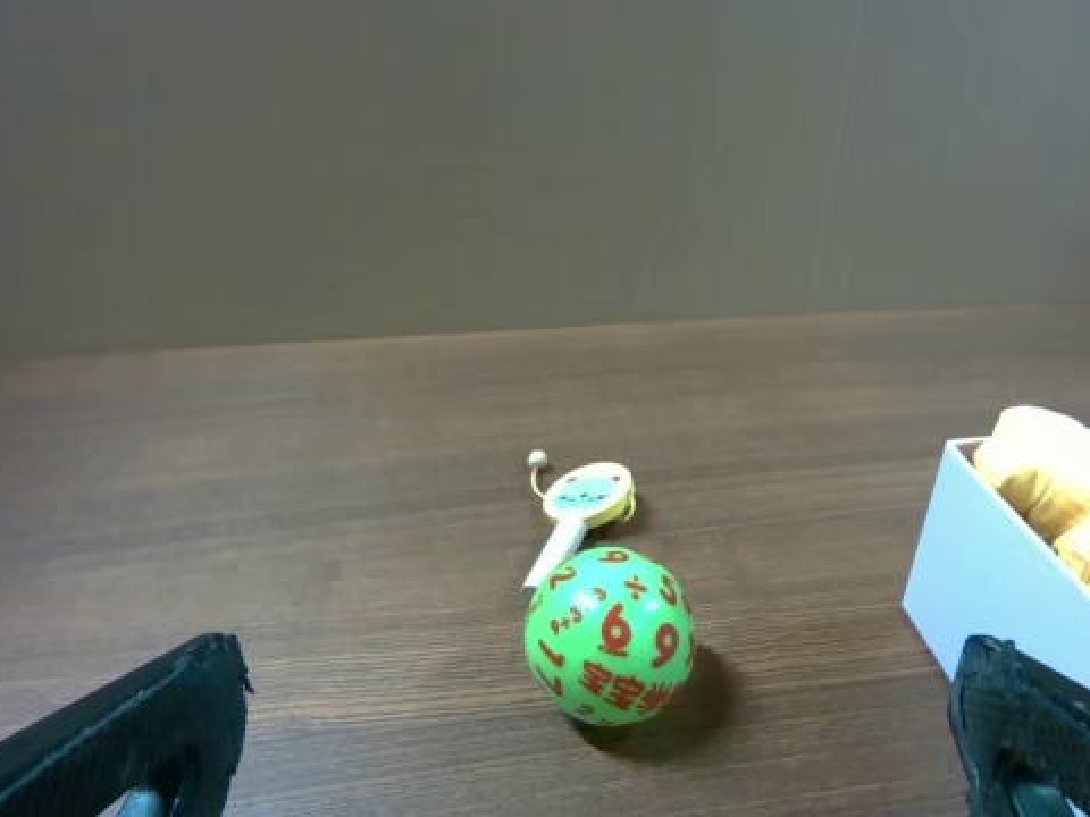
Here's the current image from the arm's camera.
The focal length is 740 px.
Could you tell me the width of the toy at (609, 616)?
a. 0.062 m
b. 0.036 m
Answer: a.
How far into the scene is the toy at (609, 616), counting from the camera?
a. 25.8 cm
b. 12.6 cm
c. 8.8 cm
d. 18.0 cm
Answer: a.
